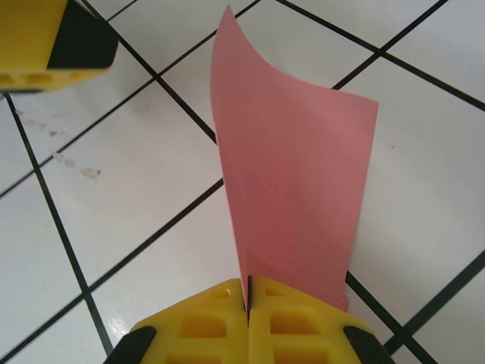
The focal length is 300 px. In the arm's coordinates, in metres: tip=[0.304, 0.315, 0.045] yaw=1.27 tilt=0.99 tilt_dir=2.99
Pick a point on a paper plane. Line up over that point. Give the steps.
Paper plane: at (295, 174)
Going straight down, the gripper lands at: (267, 309)
Error right in the picture ≈ 0.018 m
Error up in the picture ≈ 0.058 m
Picture right, in the arm's axes = (cos(yaw), sin(yaw)) = (cos(1.27), sin(1.27)) = (0.296, 0.955)
Picture up, in the arm's axes = (-sin(yaw), cos(yaw)) = (-0.955, 0.296)
Move = error right * picture right + error up * picture up = 0.018 * (0.296, 0.955) + 0.058 * (-0.955, 0.296) = (-0.050, 0.034) m
New position = tip + move = (0.304, 0.315) + (-0.050, 0.034) = (0.254, 0.349) m
Distance to move = sqrt((-0.050)^2 + 0.034^2) = 0.060 m
Lined up before moving (within 0.02 m)? 0.060 >= 0.02, so no
